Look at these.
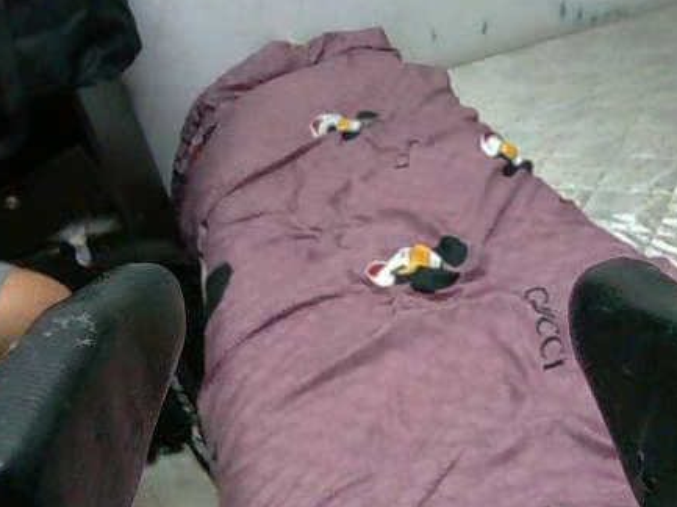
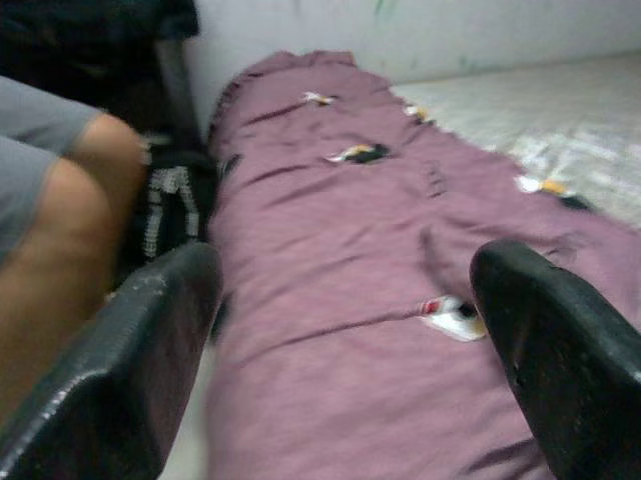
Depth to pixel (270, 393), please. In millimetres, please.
312
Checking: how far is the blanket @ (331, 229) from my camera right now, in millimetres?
526
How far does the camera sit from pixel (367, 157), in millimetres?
720
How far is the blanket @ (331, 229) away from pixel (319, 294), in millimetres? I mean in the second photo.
136
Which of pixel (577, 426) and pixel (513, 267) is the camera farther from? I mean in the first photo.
pixel (513, 267)
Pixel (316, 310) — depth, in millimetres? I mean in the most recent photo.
387
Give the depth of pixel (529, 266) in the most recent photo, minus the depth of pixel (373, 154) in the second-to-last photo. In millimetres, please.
-937
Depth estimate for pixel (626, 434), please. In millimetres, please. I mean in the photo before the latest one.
85
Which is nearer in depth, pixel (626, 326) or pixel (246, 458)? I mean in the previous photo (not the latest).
pixel (626, 326)
